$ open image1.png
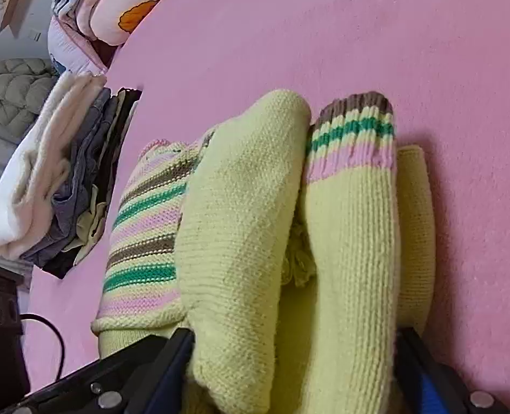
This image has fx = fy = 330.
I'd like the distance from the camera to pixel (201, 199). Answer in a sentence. The camera is 12.6 cm from pixel (201, 199).
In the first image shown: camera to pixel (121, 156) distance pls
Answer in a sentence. It's 45.9 cm away.
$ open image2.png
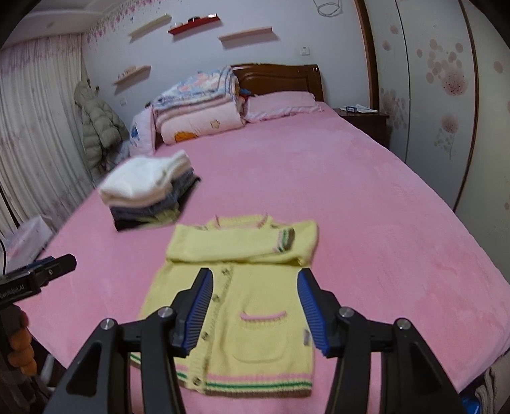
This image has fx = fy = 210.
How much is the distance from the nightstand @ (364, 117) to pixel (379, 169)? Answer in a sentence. It's about 116.4 cm.
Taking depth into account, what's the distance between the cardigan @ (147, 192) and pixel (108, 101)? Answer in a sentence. I get 231.7 cm.
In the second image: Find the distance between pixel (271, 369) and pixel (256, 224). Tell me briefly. ~32.6 cm
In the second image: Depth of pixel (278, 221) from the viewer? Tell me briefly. Maybe 48.5 cm.
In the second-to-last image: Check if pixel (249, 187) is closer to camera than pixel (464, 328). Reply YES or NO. NO
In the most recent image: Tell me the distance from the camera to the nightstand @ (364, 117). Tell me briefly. Approximately 143.6 cm.
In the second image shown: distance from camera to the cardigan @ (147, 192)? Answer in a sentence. Its depth is about 52.7 cm.
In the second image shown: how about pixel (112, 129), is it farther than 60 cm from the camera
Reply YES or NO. YES
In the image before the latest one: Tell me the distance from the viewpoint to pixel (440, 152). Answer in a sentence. Pixel (440, 152) sits about 10.8 cm away.
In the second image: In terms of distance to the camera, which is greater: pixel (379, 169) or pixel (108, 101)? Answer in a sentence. Pixel (108, 101) is deeper.
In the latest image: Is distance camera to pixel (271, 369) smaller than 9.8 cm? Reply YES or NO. NO
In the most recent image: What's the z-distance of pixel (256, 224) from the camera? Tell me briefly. 48.4 cm.
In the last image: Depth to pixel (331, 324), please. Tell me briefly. Approximately 7.0 cm.
